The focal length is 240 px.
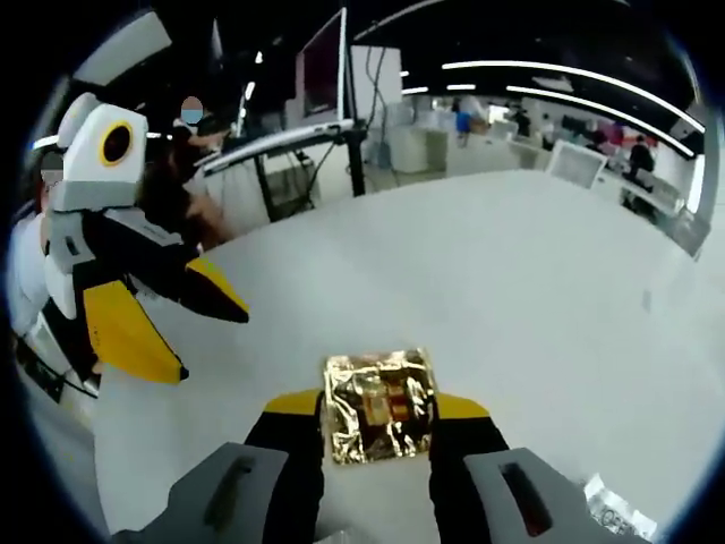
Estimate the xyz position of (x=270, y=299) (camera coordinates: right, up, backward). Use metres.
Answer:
(-0.096, -0.015, -0.199)

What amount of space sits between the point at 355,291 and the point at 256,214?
151.8cm

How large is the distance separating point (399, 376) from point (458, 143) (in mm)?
2605

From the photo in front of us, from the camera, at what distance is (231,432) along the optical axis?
10.3cm

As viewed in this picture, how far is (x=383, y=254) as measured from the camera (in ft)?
0.801

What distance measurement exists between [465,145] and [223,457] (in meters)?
2.646

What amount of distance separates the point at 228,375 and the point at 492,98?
13.752 ft

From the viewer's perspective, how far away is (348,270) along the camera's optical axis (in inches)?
8.88

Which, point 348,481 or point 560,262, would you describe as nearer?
point 348,481

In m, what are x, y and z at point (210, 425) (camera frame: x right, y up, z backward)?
(-0.107, -0.091, -0.104)

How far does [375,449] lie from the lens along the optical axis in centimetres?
10.0

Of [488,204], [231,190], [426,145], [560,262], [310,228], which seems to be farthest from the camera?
[426,145]

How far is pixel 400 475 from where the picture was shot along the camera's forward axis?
0.290 ft

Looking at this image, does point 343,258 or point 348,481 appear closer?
point 348,481

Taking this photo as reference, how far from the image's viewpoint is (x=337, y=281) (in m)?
0.213

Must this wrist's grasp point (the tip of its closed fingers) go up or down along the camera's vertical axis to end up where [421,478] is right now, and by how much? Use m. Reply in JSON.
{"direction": "down", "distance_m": 0.039}

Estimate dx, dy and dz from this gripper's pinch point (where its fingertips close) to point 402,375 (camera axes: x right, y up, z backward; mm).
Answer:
(3, 1, -5)

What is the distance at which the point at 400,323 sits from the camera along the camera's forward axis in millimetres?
170

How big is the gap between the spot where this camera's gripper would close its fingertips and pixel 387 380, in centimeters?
0.7

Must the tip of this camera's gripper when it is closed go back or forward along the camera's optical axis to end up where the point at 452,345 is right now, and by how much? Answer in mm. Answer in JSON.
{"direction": "forward", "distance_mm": 23}

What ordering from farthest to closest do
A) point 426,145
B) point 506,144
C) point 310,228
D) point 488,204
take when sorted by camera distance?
point 426,145
point 506,144
point 488,204
point 310,228

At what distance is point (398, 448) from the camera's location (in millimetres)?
100

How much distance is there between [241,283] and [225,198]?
1473 mm

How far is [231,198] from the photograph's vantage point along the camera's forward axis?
129.6 cm

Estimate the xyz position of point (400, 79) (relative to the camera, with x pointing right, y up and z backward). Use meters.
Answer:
(0.349, 3.159, -2.737)

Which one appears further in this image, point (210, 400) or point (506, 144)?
point (506, 144)

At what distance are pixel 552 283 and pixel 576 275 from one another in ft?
0.151
